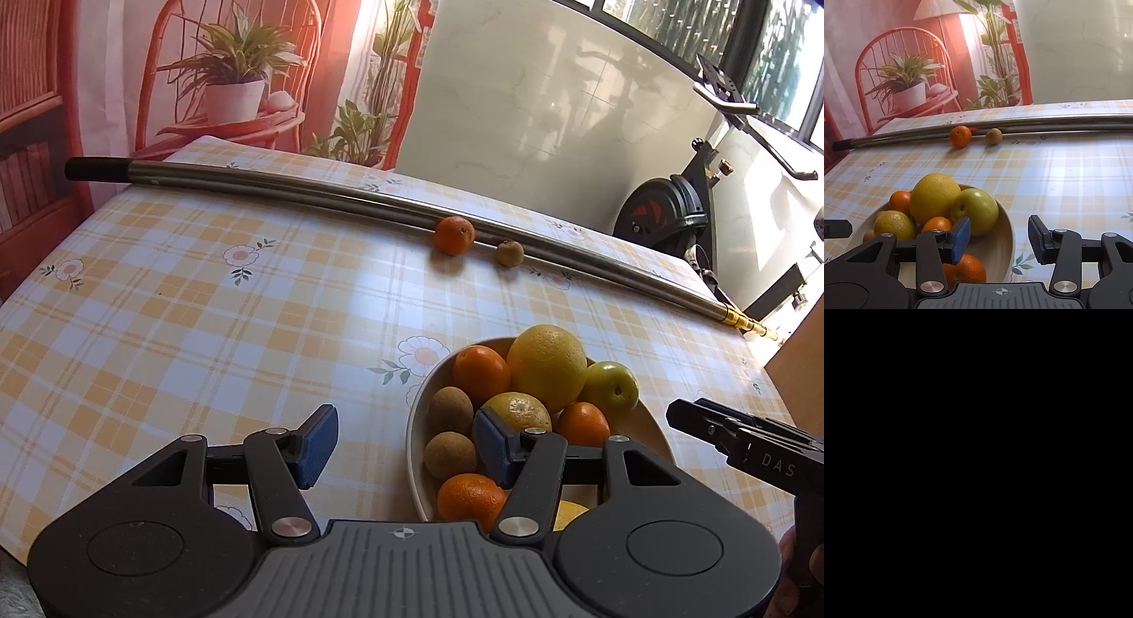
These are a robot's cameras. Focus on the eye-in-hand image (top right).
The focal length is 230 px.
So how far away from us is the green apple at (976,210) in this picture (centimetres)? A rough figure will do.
20 centimeters
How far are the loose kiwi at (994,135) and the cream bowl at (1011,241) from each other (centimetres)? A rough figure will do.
22 centimeters
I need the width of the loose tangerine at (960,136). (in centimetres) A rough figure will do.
4 centimeters
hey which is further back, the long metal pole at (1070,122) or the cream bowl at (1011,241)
The long metal pole
